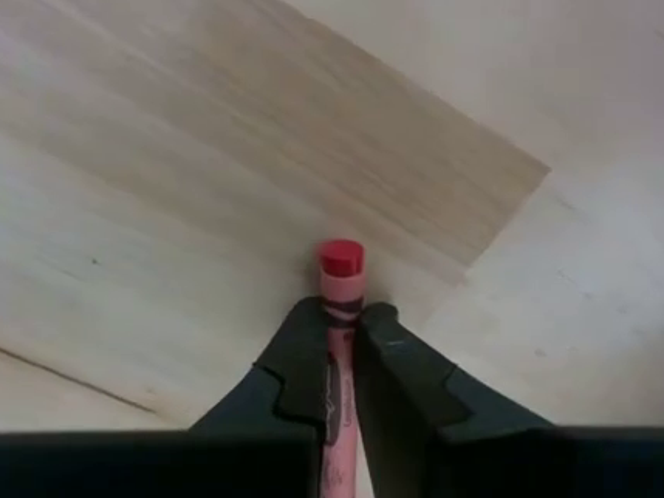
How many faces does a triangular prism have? A triangular prism has five faces.
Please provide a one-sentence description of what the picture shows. A red crayon is positioned between the two dark fingers of a gripper above a light wooden surface.
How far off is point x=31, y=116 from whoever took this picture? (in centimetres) approx. 8.2cm
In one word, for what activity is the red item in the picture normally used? Colouring
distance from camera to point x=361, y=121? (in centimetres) approx. 8.6cm
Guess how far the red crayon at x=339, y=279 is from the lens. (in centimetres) approx. 9.5cm
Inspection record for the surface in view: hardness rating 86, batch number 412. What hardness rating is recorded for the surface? The recorded hardness rating of the surface is 86.
